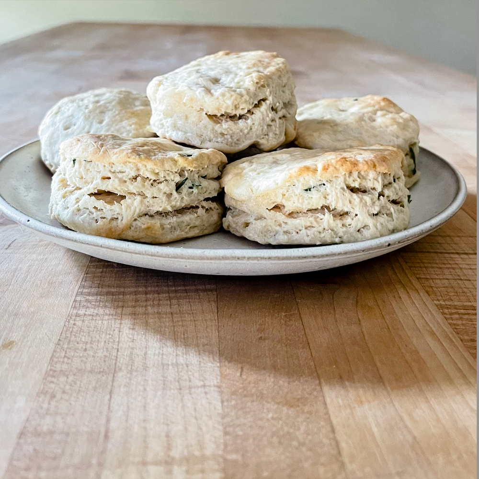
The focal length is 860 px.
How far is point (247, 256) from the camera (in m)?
0.306
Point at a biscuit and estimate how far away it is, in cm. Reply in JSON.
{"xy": [317, 195], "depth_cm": 33.3}
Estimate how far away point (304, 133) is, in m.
0.402
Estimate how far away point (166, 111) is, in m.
0.376
